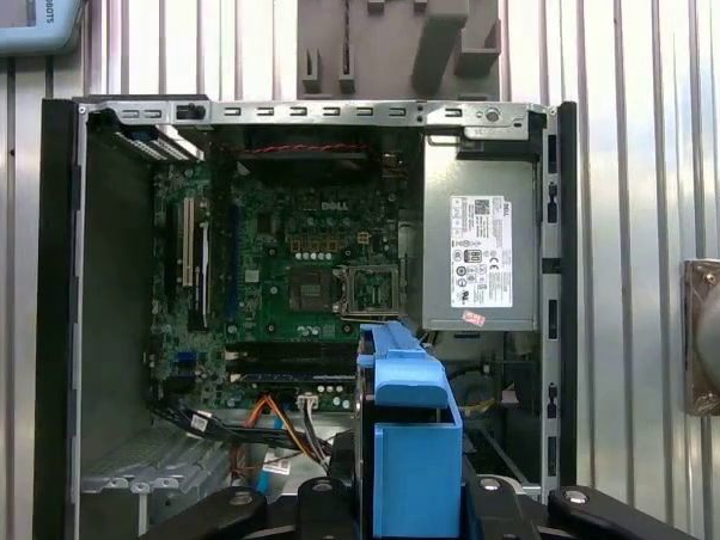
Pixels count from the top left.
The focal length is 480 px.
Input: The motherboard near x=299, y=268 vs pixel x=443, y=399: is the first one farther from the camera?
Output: Yes
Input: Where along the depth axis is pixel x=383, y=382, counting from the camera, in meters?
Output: 0.111
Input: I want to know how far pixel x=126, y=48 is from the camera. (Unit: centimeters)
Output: 50.0
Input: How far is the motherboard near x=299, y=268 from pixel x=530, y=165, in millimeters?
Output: 239
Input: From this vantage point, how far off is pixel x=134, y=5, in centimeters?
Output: 50.1
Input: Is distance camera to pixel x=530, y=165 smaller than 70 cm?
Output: Yes
